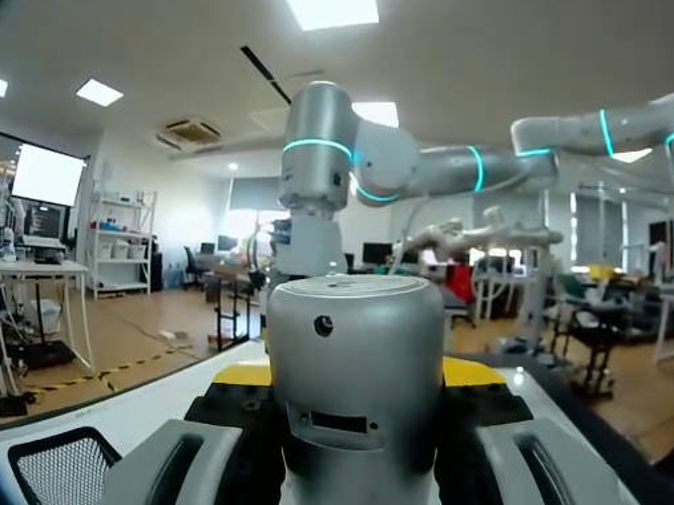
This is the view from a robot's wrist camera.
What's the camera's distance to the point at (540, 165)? 1.4 feet.
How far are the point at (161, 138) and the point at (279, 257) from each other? 15.7 feet.
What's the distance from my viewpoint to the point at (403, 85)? 7.7 feet.
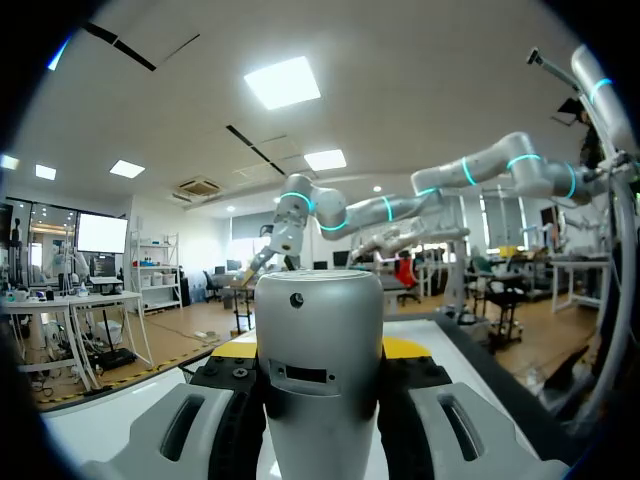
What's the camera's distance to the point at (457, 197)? 14.1 feet.
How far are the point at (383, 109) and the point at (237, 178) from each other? 9.4 feet.
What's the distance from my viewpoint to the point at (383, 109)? 6.6 feet.
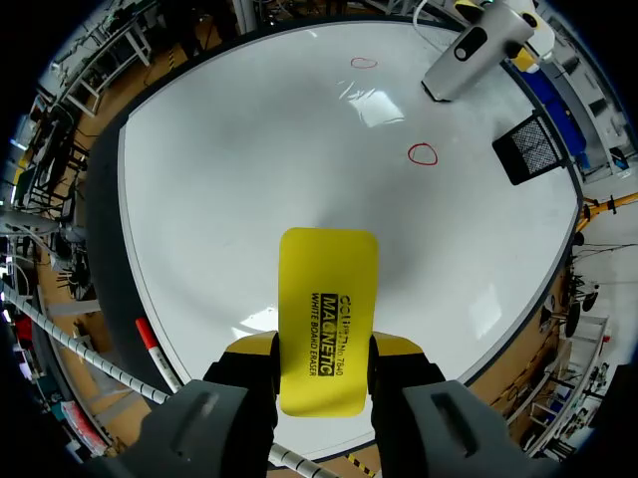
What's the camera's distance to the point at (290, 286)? 0.3 feet.
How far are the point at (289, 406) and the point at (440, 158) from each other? 0.9 feet.
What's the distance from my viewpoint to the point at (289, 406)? 0.3 feet.
